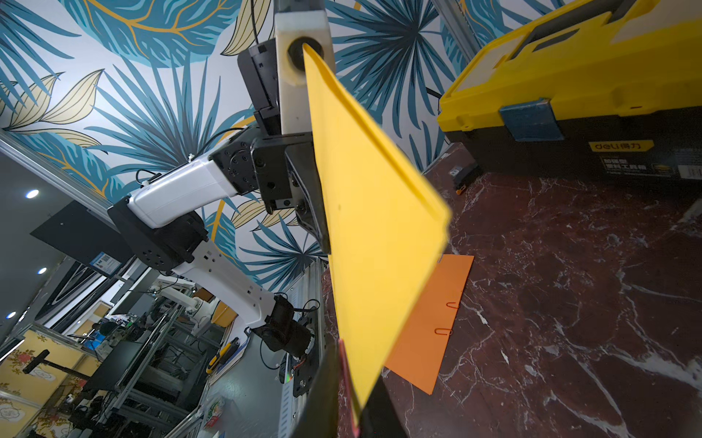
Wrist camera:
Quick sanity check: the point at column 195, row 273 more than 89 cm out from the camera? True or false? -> False.
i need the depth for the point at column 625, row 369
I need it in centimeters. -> 23.1 cm.
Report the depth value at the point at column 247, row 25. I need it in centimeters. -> 59.3 cm.
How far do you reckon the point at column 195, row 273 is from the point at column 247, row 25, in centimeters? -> 54.8 cm.
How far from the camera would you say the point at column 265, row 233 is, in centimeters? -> 81.8 cm.
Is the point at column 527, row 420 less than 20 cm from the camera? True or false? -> False.
